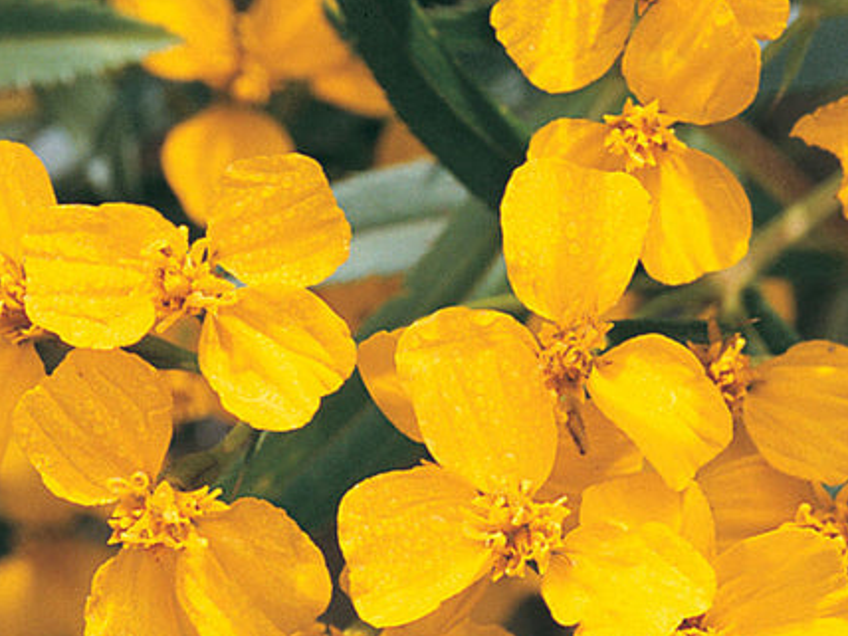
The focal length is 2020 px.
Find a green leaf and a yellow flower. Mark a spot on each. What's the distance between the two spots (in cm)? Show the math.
Green leaf: at (351, 411), depth ≈ 9.6 cm
Yellow flower: at (498, 498), depth ≈ 8.2 cm
Difference in the image plane ≈ 0.8 cm
Depth difference = 9.6 − 8.2 = 1.4 cm
Total distance = √(difference in the image plane² + depth difference²) = √(0.8² + 1.4²) = 1.6 cm
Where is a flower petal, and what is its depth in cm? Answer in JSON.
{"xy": [480, 399], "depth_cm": 8.2}
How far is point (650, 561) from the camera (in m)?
0.081
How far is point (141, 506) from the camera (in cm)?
8.4
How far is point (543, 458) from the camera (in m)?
0.082
